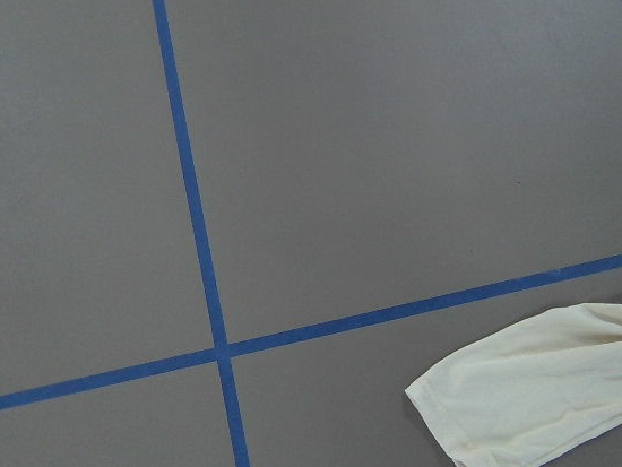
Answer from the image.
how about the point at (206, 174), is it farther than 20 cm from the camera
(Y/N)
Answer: Y
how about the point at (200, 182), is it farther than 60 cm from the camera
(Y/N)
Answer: N
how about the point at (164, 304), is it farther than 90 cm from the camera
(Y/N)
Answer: N
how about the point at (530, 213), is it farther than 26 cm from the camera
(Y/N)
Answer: Y
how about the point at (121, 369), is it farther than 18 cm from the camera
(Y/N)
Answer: Y
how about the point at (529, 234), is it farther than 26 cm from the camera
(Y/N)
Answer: Y
